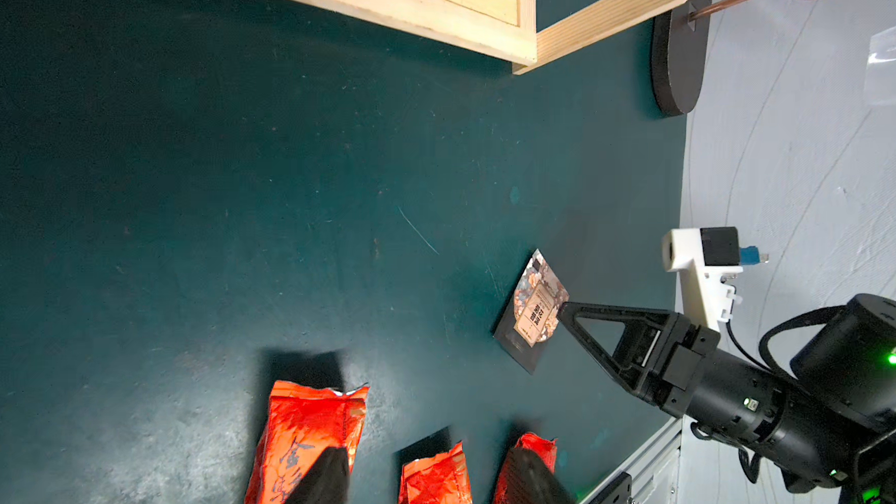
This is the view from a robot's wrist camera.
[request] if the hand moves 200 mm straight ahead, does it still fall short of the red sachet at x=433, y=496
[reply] no
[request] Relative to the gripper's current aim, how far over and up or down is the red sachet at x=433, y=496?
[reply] Go 3 mm right and 156 mm down.
